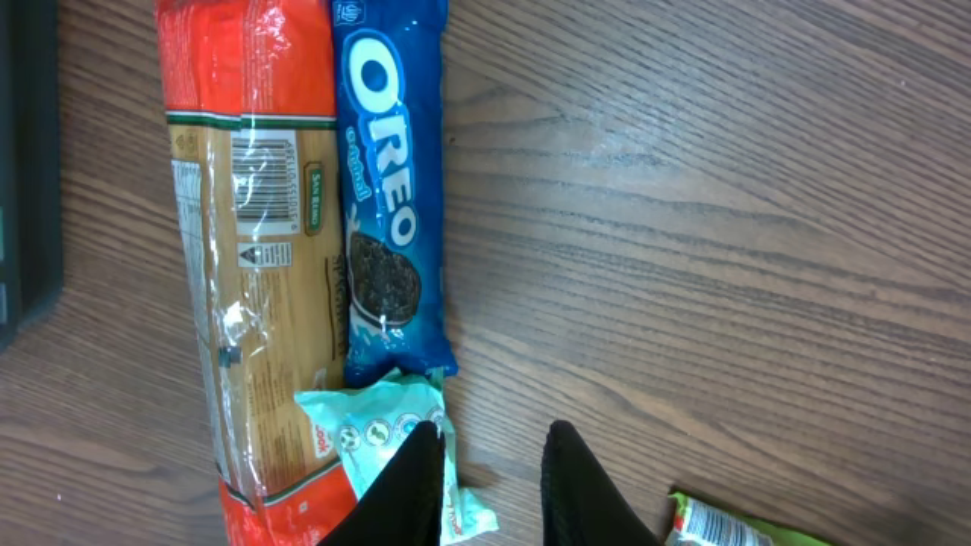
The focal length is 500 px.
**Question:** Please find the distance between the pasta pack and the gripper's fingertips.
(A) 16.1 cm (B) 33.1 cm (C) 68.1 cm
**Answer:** (A) 16.1 cm

